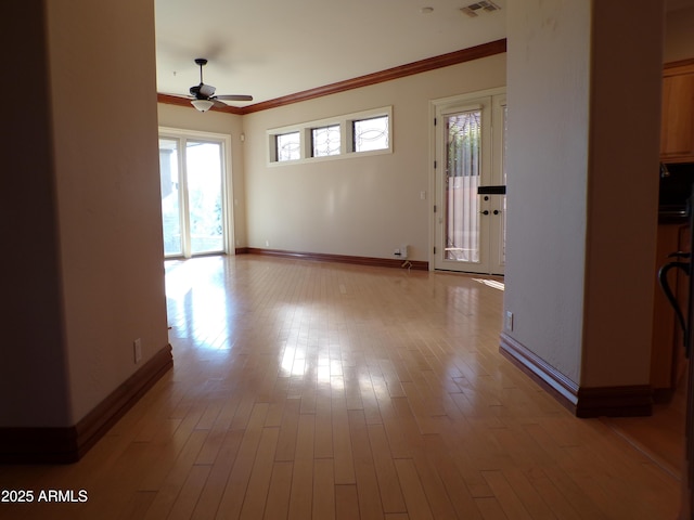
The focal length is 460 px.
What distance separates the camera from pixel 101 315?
2.07 metres

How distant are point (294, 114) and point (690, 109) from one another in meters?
6.65

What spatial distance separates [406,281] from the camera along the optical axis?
6.52 metres

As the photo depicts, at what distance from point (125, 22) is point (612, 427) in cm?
313

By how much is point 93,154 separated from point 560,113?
7.43 feet

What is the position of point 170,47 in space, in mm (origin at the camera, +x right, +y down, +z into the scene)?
(-2476, -2994, 6422)

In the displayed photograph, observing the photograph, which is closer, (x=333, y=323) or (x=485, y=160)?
(x=333, y=323)

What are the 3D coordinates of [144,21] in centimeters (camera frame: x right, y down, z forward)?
(-119, -140, 268)

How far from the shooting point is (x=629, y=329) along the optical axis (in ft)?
7.12

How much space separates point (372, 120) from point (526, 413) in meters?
6.73

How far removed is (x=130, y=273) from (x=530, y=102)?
96.7 inches

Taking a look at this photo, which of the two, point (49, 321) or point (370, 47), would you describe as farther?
point (370, 47)

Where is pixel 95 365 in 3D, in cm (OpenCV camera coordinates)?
(-111, 47, 202)

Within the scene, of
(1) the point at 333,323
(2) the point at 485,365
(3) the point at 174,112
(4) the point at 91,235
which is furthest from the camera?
(3) the point at 174,112

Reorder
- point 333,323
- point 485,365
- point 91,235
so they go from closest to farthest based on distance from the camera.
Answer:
point 91,235 < point 485,365 < point 333,323

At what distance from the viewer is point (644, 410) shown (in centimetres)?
220

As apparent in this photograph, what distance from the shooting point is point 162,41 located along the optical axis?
621cm

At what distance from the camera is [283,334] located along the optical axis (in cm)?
379

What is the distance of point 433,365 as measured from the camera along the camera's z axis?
9.78ft

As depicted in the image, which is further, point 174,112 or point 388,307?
point 174,112

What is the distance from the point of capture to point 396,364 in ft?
9.87

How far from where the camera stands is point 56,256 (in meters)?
1.76

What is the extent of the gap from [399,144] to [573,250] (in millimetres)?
5692
